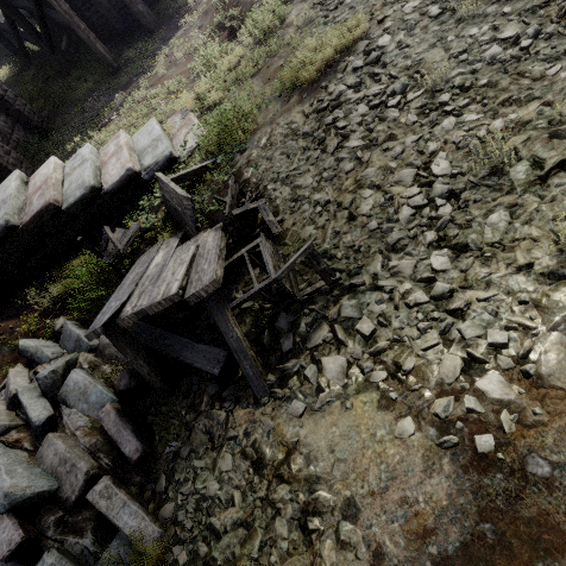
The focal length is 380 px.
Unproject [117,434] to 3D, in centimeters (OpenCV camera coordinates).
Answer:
(-179, 165, 421)

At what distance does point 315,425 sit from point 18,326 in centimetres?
625

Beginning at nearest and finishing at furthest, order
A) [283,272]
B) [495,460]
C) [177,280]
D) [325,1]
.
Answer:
[495,460] < [283,272] < [177,280] < [325,1]

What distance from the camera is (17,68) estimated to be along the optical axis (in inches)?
838

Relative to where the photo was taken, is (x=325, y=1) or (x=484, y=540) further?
(x=325, y=1)

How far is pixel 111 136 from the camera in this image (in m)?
11.1

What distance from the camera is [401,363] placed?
120 inches

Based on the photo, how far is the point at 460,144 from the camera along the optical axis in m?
3.85

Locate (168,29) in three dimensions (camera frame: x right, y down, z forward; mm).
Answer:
(-4370, -9773, 15133)

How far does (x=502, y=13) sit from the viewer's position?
4.49m

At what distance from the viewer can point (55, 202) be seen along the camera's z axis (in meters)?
7.24

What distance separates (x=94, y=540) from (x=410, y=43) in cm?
696

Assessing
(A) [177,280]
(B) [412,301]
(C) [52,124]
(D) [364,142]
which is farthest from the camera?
(C) [52,124]

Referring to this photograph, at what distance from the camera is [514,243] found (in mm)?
3015

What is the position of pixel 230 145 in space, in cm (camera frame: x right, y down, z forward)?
(-88, -232, 655)

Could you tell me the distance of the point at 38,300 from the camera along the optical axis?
7.04 metres

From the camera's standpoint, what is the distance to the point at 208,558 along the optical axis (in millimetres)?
3157

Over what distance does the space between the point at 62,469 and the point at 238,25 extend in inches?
475

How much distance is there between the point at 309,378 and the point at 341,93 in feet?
13.9

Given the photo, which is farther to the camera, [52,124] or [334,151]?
[52,124]

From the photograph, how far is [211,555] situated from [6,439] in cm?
298

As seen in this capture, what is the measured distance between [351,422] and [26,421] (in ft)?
13.5

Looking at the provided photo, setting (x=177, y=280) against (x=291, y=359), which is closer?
(x=291, y=359)
